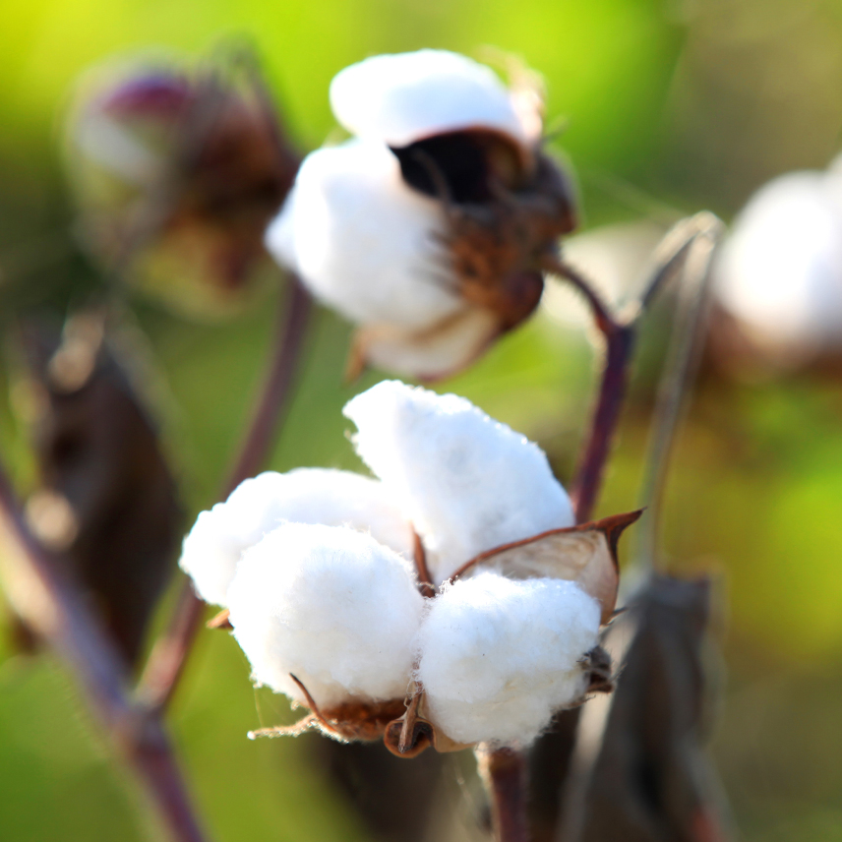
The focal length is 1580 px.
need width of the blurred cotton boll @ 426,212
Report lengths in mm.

51 millimetres

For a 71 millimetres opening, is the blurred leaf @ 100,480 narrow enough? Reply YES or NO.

YES

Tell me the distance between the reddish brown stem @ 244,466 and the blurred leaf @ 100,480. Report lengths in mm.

41 millimetres

